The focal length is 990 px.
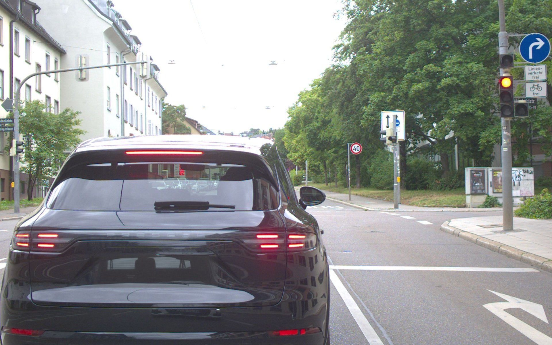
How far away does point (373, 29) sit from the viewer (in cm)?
5124

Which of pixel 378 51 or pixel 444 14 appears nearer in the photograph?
pixel 444 14

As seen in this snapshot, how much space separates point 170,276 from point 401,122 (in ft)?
120

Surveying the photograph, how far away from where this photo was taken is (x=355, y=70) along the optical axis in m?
55.5

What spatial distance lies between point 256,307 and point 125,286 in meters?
0.74

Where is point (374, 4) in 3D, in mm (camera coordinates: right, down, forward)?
(4684, -7644, 45972)

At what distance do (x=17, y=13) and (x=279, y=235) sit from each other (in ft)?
170

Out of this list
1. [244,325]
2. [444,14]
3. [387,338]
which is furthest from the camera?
[444,14]

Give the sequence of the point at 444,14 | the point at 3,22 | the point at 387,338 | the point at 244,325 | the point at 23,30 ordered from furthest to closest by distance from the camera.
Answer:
1. the point at 23,30
2. the point at 3,22
3. the point at 444,14
4. the point at 387,338
5. the point at 244,325

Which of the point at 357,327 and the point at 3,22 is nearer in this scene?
the point at 357,327

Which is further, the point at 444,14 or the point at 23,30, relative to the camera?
the point at 23,30

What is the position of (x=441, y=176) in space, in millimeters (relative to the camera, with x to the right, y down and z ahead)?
(9232, 388, 54304)

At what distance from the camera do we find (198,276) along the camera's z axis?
17.8 ft

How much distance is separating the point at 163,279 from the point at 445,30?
38.0 m

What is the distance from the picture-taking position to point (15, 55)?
177ft

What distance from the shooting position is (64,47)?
216 ft

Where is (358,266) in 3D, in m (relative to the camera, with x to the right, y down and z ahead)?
(1.24, 1.41, 14.40)

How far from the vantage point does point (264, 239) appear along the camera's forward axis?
5.39m

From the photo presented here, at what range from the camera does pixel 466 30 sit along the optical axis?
1628 inches

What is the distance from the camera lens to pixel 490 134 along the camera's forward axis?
40197mm

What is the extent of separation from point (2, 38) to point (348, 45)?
18.2 meters

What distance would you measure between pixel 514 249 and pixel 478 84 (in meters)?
28.7

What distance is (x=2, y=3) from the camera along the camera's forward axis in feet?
168
